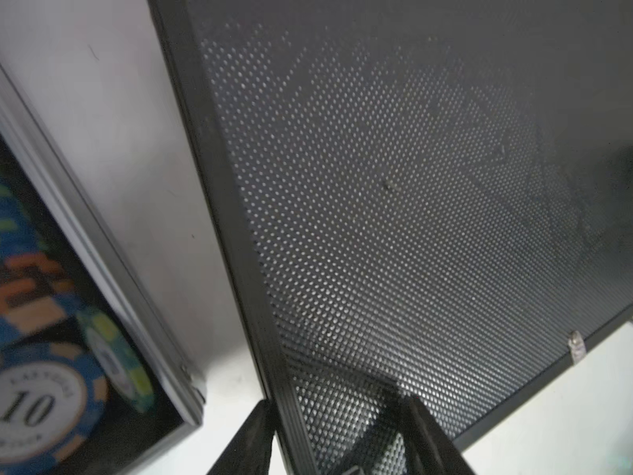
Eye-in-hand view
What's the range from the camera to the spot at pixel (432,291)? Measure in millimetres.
It's about 96 millimetres away.

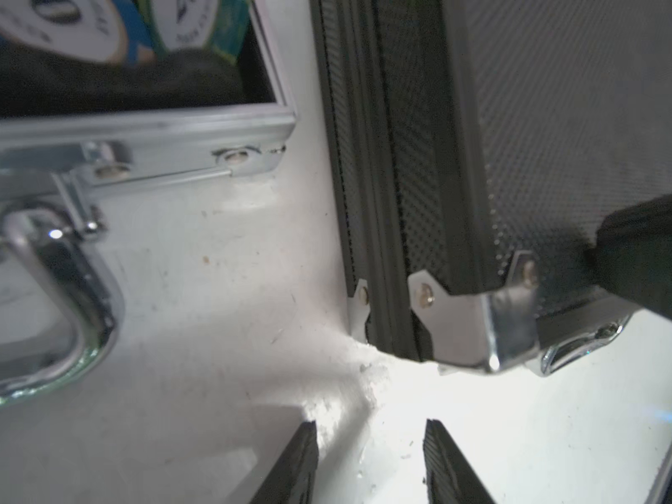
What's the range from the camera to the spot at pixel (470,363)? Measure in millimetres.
It's about 68 millimetres away.

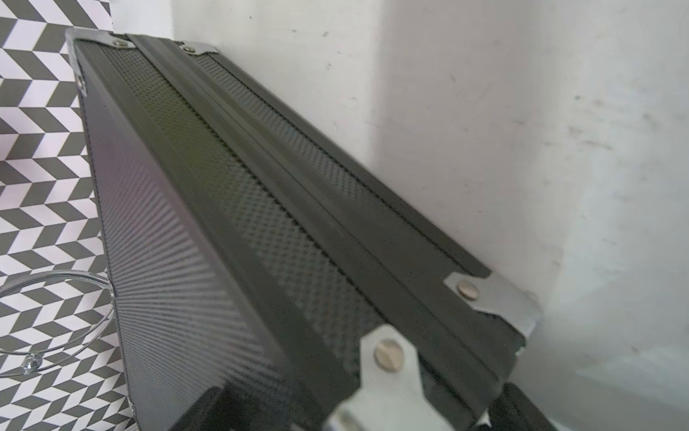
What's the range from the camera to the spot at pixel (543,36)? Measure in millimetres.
It's about 71 millimetres away.

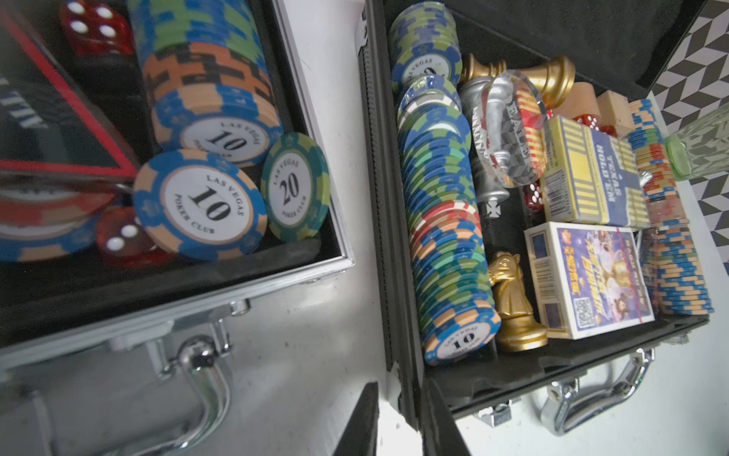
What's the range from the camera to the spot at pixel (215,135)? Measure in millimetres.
It's about 85 millimetres away.

